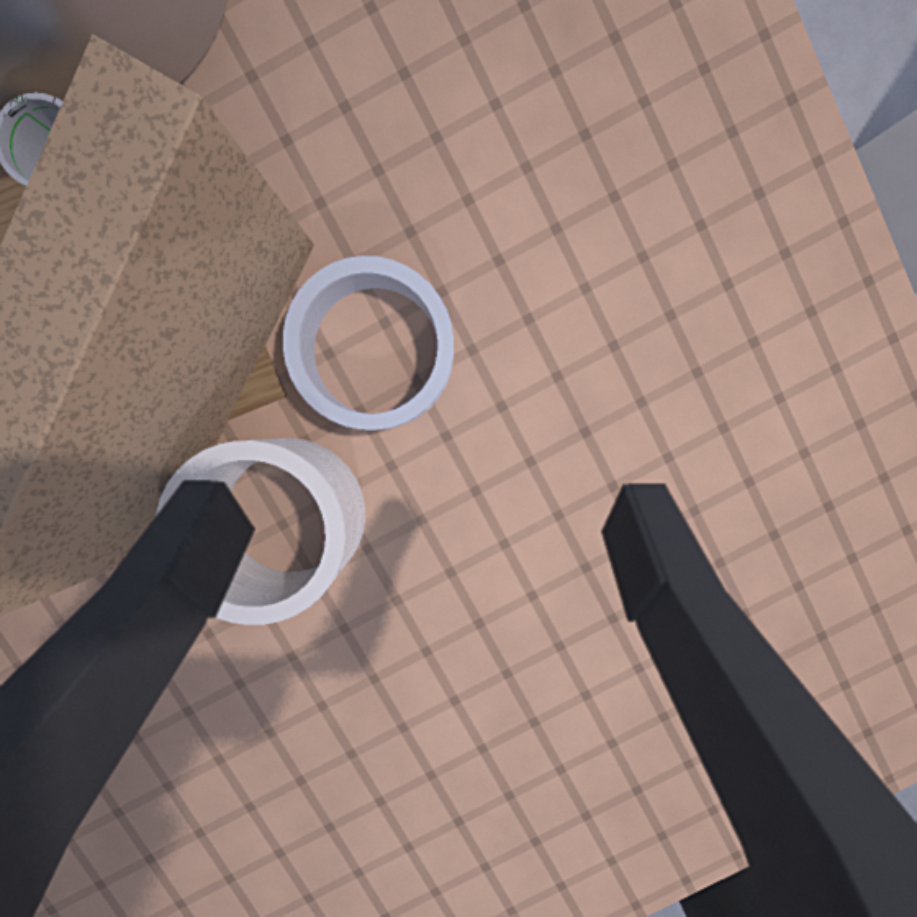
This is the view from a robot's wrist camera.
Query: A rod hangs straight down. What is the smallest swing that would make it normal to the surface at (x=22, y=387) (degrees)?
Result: 0 degrees
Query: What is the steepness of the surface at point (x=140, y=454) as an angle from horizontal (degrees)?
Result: 90 degrees
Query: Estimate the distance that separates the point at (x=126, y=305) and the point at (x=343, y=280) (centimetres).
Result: 10.3 centimetres
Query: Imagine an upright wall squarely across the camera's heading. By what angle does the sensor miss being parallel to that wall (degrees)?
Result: 85 degrees
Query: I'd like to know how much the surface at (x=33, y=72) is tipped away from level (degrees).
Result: 73 degrees
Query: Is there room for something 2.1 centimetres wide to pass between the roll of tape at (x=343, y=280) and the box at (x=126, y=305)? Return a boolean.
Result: False
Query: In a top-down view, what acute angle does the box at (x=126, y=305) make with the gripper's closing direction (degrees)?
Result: 62 degrees
